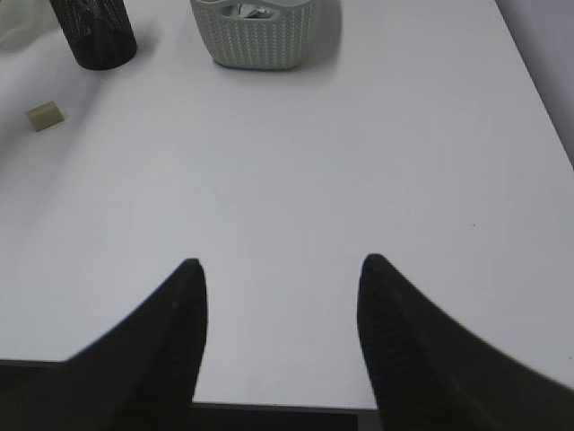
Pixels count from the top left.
Operator: what sideways move puts the gripper in line with the basket at 273,42? Answer in a sentence.
Robot: Compared with the fingertips, the basket at 273,42 sits off to the side by 4 millimeters left.
Operator: what sideways move puts the gripper in line with the tan eraser? Answer in a sentence.
Robot: Compared with the fingertips, the tan eraser sits off to the side by 245 millimeters left.
Operator: Teleop check — nudging the hand 900 millimeters forward, would it still be short of the basket at 273,42? Return a boolean.
Robot: false
Operator: What's the camera depth reading for the tan eraser? Answer in a sentence.
Robot: The image puts the tan eraser at a depth of 471 millimeters.
